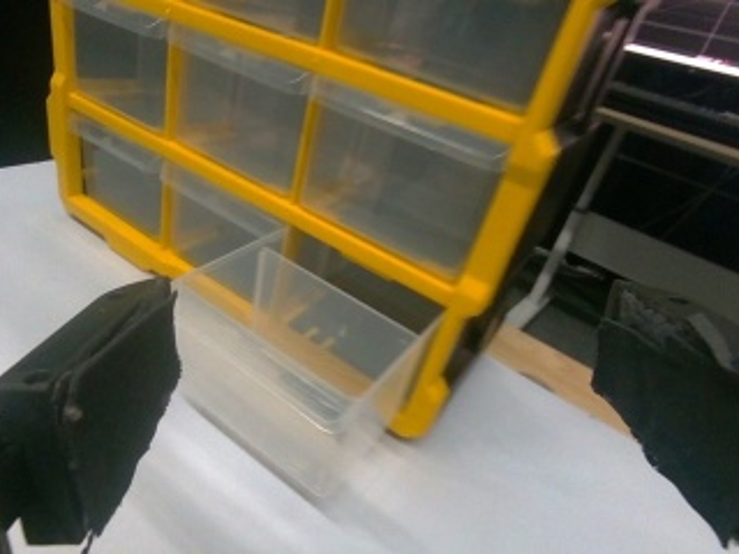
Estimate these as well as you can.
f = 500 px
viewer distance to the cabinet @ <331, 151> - 295 millimeters
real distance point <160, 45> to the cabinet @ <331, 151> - 155 millimeters
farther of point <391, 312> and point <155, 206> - point <155, 206>
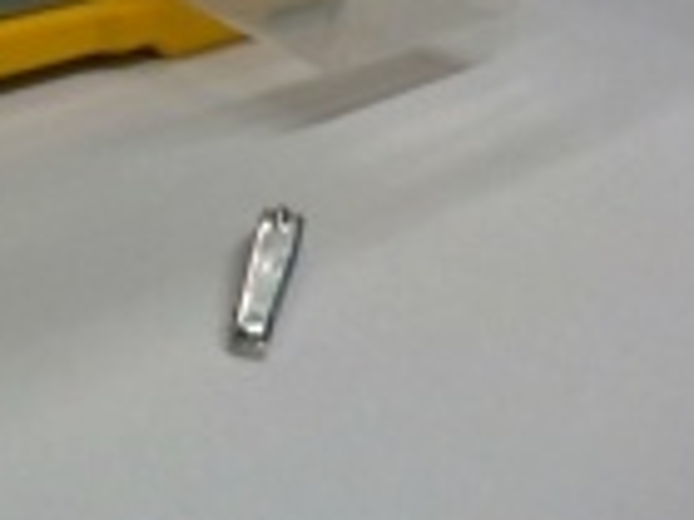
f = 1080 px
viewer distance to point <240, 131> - 358 millimeters
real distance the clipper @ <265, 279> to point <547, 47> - 244 millimeters
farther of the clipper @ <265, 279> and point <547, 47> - point <547, 47>
